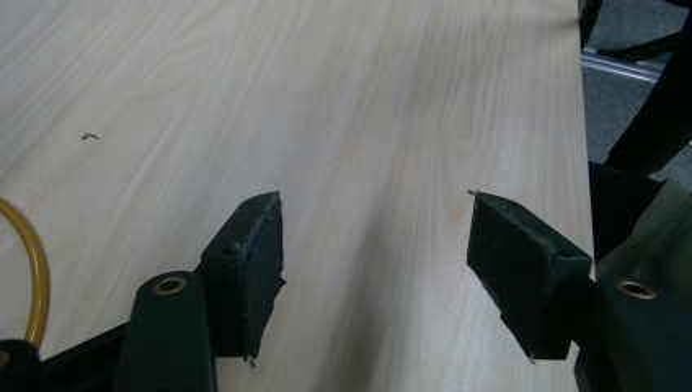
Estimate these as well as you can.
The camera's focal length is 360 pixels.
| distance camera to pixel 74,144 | 185 millimeters |
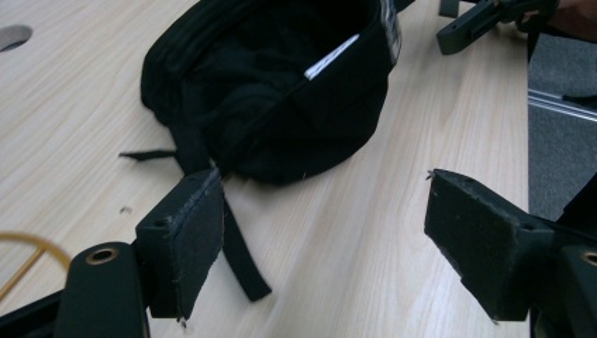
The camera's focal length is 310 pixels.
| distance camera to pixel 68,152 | 242 millimeters |
